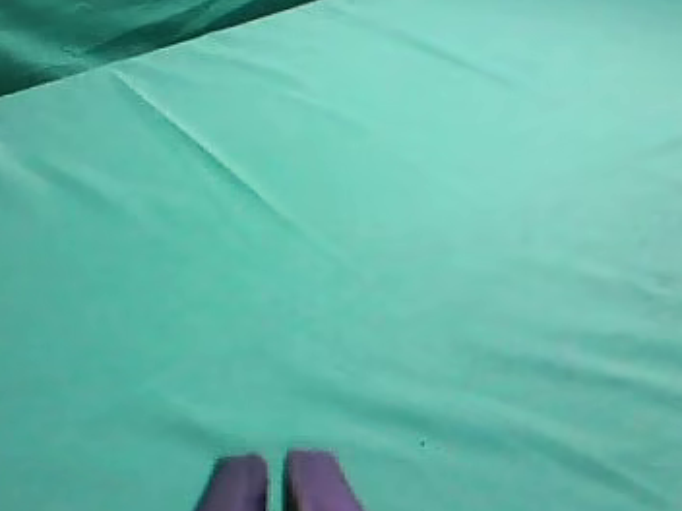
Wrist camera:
- Give me the range from the camera to the surface at (378, 138).
- It's 65.9 cm away.
- Is the surface at (347, 186) in excess of 90 cm from the lens?
- no
- depth from camera for the surface at (485, 86)
- It's roughly 71.9 cm from the lens.
- which is deeper the surface at (248, 186) or the surface at (233, 314)
- The surface at (248, 186), it's more distant.
- What is the distance between the surface at (347, 186) and the surface at (485, 86), measured point to point?
- approx 16.9 cm
- Would you say the surface at (634, 277) lies more than 20 cm from where the camera is?
- yes
